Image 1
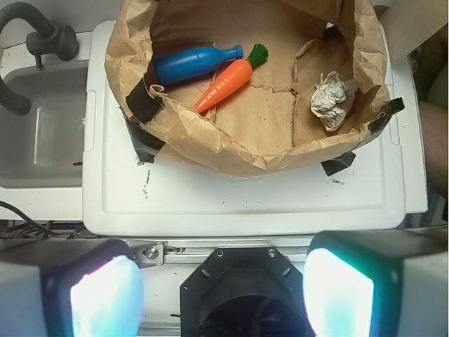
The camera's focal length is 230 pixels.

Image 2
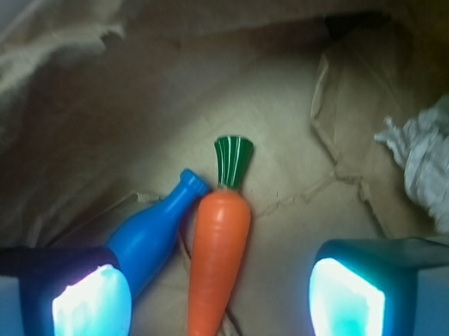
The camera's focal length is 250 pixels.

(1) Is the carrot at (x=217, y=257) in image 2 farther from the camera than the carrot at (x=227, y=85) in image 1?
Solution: Nope.
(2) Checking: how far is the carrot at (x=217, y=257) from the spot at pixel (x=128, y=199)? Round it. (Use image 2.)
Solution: ~3 inches.
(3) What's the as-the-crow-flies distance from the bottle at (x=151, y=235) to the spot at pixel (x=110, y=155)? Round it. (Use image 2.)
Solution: ~2 inches.
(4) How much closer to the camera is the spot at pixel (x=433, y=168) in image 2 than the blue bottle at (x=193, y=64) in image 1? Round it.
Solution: 7 inches.
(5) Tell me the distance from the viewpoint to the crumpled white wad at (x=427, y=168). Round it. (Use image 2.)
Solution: ~4 inches.
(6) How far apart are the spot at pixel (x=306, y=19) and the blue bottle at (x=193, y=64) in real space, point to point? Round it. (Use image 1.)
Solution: ~6 inches.
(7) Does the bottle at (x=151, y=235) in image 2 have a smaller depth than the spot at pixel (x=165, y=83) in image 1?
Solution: Yep.
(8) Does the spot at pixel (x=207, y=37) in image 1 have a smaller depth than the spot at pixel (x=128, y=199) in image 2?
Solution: Nope.
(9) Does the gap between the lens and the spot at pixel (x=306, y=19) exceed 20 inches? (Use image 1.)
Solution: Nope.
